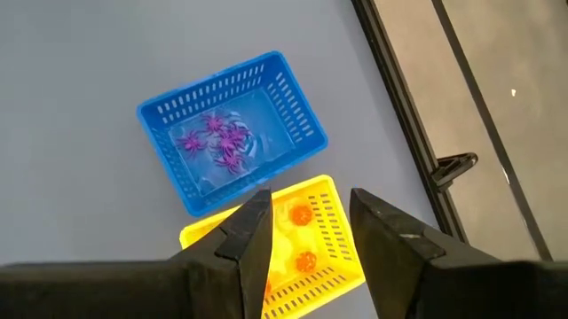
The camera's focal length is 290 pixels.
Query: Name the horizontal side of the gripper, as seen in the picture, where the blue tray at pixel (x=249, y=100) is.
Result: Left.
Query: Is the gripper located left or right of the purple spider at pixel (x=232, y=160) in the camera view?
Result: Right.
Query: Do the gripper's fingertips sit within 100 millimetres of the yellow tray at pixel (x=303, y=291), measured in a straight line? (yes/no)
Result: No.
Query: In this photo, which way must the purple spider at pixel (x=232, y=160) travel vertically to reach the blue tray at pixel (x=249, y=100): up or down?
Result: Up.
